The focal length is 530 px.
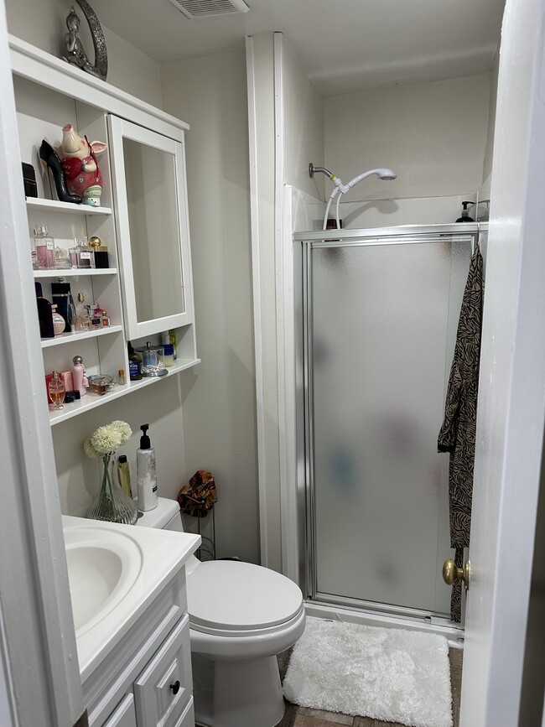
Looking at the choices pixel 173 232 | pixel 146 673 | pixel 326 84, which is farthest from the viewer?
pixel 326 84

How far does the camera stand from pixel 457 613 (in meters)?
2.20

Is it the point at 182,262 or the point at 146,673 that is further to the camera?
the point at 182,262

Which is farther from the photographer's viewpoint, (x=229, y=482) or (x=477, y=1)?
(x=229, y=482)

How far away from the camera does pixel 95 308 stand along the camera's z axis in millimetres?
1683

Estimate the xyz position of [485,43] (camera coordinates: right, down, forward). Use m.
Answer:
(0.81, -1.22, 2.00)

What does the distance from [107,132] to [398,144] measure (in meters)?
1.46

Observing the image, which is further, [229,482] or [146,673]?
[229,482]

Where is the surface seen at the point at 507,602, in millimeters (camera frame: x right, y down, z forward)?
(220, 223, 492)

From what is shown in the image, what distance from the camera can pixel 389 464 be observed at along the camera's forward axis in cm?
223

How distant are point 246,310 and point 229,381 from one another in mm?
324

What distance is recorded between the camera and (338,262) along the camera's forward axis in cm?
213

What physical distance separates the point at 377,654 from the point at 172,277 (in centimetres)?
169

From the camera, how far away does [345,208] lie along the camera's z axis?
103 inches

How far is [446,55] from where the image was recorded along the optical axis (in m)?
2.11

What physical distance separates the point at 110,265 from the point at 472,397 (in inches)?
52.4

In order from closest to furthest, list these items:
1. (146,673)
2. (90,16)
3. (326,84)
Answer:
(146,673) < (90,16) < (326,84)

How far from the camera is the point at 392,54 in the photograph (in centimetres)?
208

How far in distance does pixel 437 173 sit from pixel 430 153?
0.32 ft

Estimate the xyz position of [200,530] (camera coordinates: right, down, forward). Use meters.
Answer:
(-0.34, 0.79, 2.48)

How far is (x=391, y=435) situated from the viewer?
2199 mm

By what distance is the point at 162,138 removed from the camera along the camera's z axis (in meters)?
1.85

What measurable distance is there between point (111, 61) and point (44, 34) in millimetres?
407
